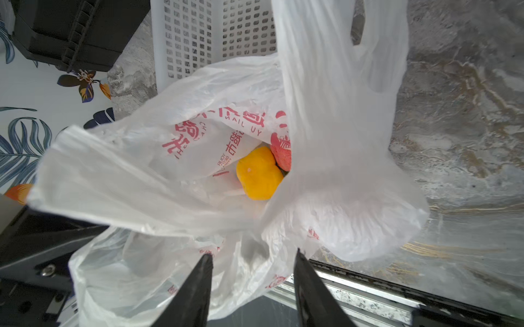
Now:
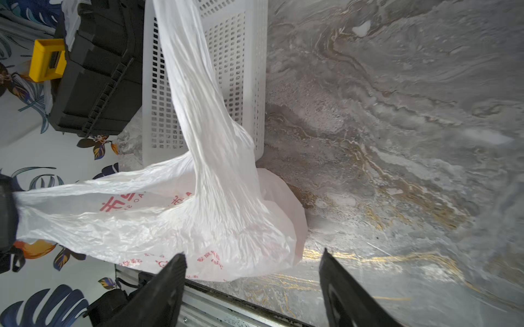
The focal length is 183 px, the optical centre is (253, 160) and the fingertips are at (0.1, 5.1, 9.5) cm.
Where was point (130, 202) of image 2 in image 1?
[193, 139]
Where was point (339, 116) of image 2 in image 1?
[450, 26]
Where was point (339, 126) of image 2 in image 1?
[447, 42]
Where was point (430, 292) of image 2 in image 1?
out of view
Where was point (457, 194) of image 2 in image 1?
out of view
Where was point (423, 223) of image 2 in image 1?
out of view
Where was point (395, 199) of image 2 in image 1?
[514, 140]
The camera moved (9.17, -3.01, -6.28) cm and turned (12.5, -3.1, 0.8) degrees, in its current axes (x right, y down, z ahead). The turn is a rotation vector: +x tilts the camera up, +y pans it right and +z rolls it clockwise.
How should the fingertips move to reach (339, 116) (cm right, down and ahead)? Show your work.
Match in image 1: (450, 26)
Lens distortion: small
With the camera's turn undone = (450, 26) rotated by (-12.5, 3.1, -0.8) degrees = (444, 72)
Shift in x = 444 − 339 = 105 px
Pixels from centre = 444 − 253 = 191 px
Depth = (focal length × move right − pixels from centre × move ahead) ÷ shift = (183 × 9.17 − 191 × (-6.28)) ÷ 105 = (1678.11 − (-1199.48)) ÷ 105 = 2877.59 ÷ 105 = 27.4 cm
Right of the camera ≈ 12.8 cm
Down from the camera ≈ -6.1 cm
From the fingertips = (right, down, depth) − fingertips = (12.8, -6.1, 27.4) − (0.1, 5.1, 9.5) = (12.7, -11.2, 17.9) cm
If I closed now, would that point be between the fingertips? no
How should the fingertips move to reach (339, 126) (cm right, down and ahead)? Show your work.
Match in image 1: (447, 42)
Lens distortion: small
With the camera's turn undone = (447, 42) rotated by (-12.5, 3.1, -0.8) degrees = (444, 85)
Shift in x = 444 − 339 = 105 px
Pixels from centre = 444 − 253 = 191 px
Depth = (focal length × move right − pixels from centre × move ahead) ÷ shift = (183 × 9.17 − 191 × (-6.28)) ÷ 105 = (1678.11 − (-1199.48)) ÷ 105 = 2877.59 ÷ 105 = 27.4 cm
Right of the camera ≈ 12.8 cm
Down from the camera ≈ -4.7 cm
From the fingertips = (right, down, depth) − fingertips = (12.8, -4.7, 27.4) − (0.1, 5.1, 9.5) = (12.7, -9.8, 17.9) cm
If I closed now, would that point be between the fingertips? no
